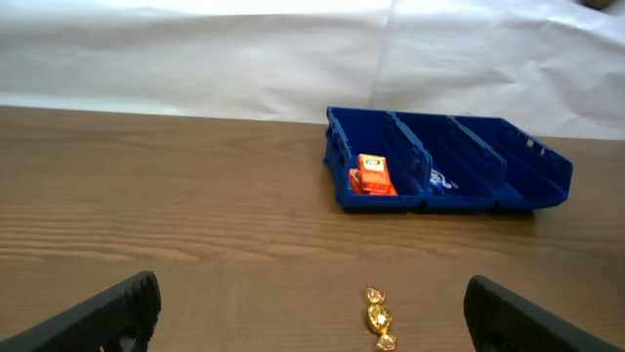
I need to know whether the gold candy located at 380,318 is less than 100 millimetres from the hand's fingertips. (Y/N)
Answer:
N.
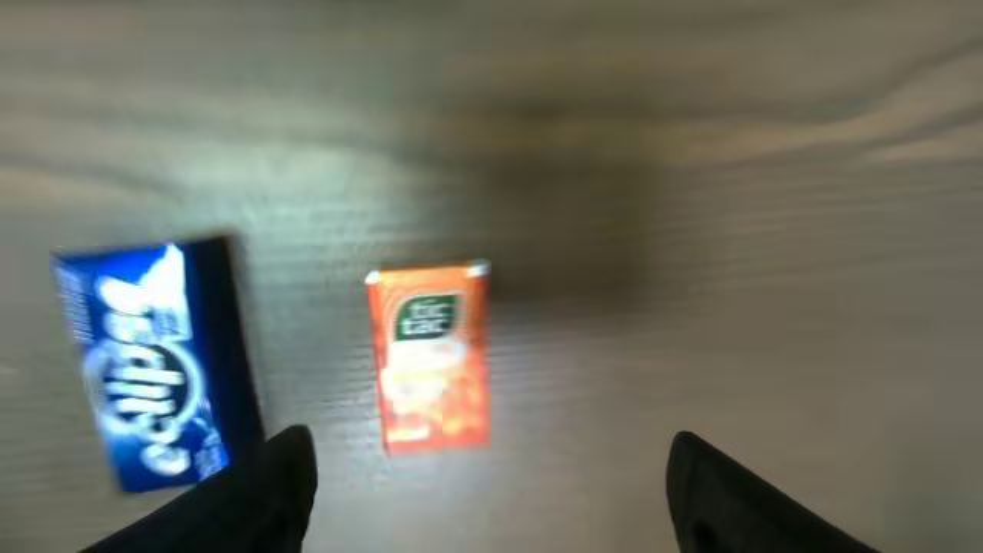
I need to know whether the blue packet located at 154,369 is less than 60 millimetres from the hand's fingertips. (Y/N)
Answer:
N.
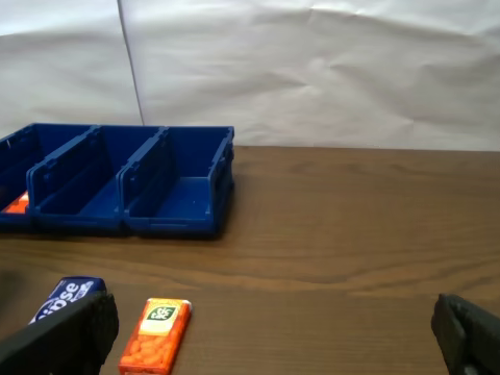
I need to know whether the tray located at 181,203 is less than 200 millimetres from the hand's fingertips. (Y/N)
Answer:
N.
